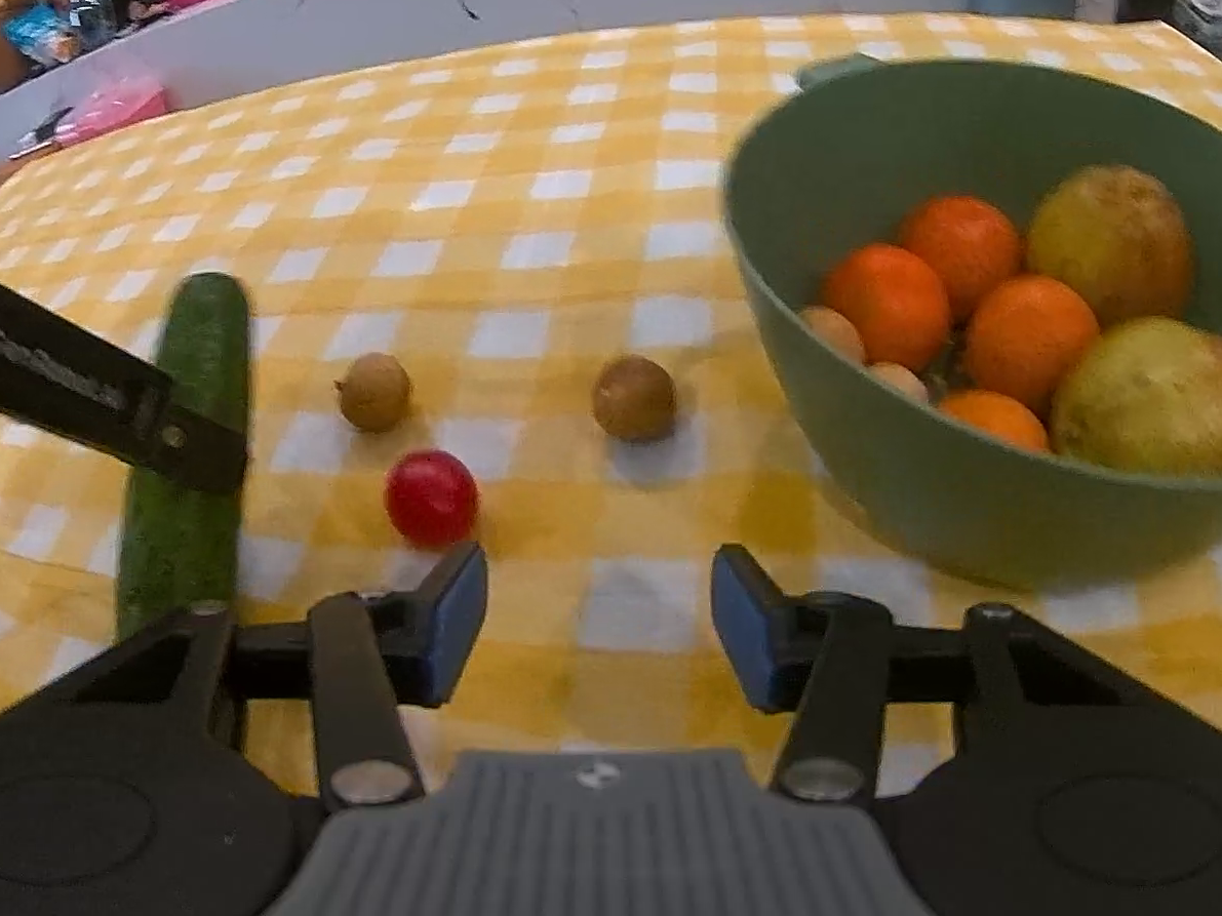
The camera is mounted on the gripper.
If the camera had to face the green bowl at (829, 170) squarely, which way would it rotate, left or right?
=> right
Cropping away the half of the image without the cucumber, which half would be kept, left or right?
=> left
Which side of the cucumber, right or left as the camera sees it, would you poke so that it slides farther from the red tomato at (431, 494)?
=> right
